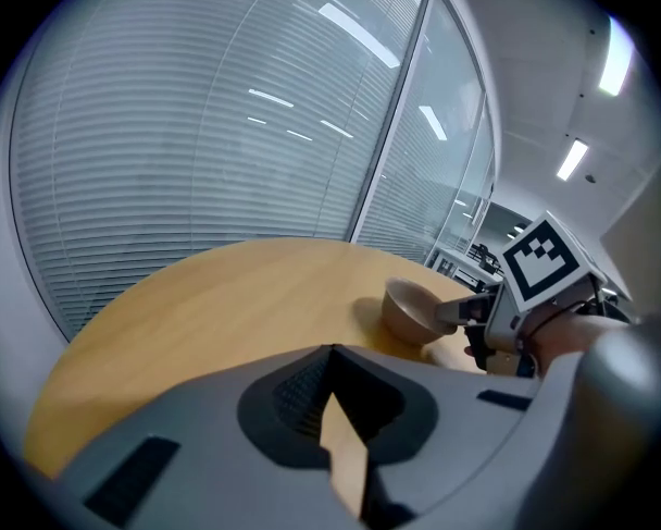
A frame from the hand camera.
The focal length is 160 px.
Which is farther out, the point at (431,317) or the point at (182,238)?
The point at (182,238)
Quick one: depth of the point at (195,187), in inches? Roughly is fine.
11 inches
How much depth separates the bowl at (414,310) from the point at (472,224), in inches? Roughly is fine.
79 inches
